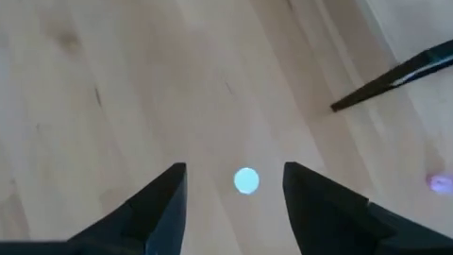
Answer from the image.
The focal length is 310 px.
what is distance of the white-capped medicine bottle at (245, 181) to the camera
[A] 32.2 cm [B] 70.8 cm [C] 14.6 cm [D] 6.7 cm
A
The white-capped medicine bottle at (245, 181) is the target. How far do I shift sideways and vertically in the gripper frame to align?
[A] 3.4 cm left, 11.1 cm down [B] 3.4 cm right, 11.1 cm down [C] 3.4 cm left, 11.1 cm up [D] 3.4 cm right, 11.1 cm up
B
